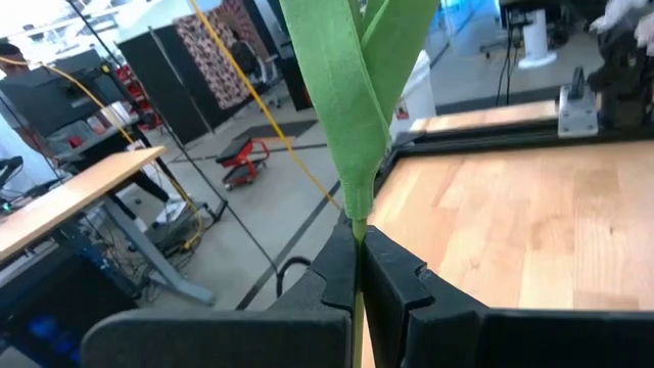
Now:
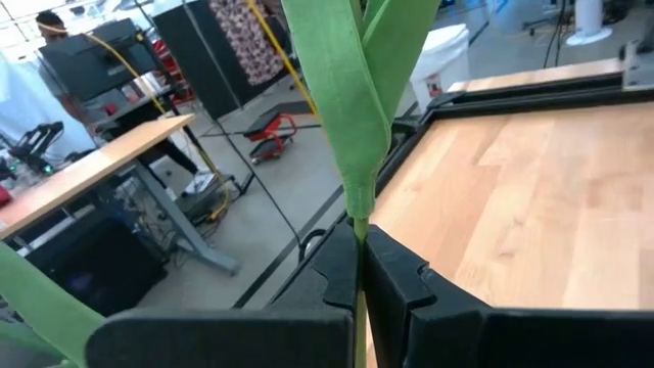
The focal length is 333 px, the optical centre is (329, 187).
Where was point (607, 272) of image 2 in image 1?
hidden
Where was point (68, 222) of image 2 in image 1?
[27, 259]
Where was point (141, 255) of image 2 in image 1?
[110, 291]
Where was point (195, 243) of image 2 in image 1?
[168, 276]
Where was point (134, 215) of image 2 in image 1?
[101, 248]
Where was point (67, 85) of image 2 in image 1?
[27, 118]
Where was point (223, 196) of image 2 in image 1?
[196, 224]
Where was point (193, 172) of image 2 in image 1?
[164, 200]
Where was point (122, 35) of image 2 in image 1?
[86, 66]
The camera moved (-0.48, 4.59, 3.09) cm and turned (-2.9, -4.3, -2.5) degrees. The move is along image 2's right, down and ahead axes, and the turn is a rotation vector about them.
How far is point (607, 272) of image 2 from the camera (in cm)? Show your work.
Match in image 1: hidden, so can't triangulate
Estimated depth ~ 28.5 cm
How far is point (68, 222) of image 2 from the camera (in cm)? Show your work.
Match in image 1: (27, 259)
Lens distortion: small
Corrected for the turn = (27, 259) rotated by (2.9, 4.3, 2.5) degrees = (70, 226)
Parallax in y = 226 - 222 = 4 px, too small to triangulate
Estimated depth ~ 207.3 cm
